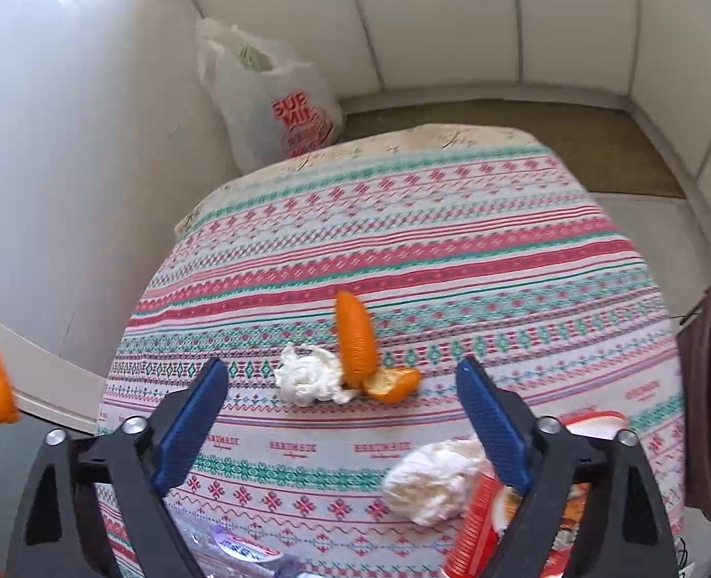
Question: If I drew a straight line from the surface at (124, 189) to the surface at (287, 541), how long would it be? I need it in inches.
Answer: I get 23.0 in.

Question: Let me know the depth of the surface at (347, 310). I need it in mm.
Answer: Around 244 mm.

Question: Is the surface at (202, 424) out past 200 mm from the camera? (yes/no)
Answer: No.

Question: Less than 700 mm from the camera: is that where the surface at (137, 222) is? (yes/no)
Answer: Yes.

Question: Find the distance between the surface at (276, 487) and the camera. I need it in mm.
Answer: That's 207 mm.

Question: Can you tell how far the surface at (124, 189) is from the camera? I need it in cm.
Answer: Around 43.4 cm.

